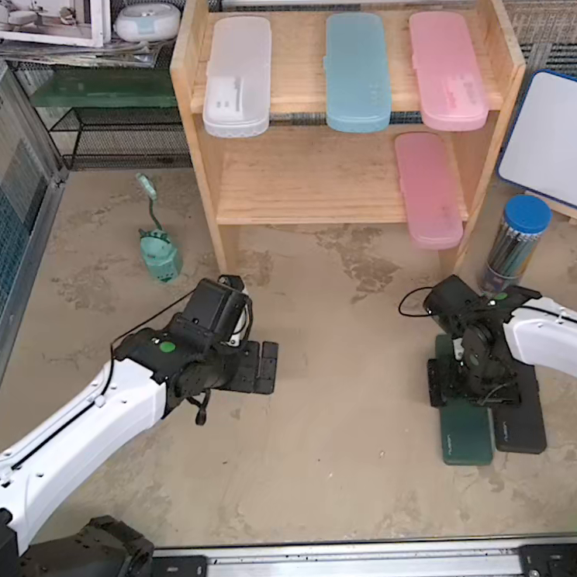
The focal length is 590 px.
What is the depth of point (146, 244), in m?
0.991
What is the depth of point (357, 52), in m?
0.736
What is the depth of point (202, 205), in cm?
83.9
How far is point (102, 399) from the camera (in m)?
0.520
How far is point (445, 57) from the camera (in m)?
0.724
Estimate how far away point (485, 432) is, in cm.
86.7
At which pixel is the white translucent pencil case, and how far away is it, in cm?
(239, 75), 70.2 cm
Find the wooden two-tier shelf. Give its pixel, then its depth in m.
(326, 119), 0.665 m
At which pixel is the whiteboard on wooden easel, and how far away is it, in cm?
(559, 133), 95.2 cm
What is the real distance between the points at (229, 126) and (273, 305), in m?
0.460
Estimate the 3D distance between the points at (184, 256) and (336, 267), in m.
0.281
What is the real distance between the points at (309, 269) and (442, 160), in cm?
31.6
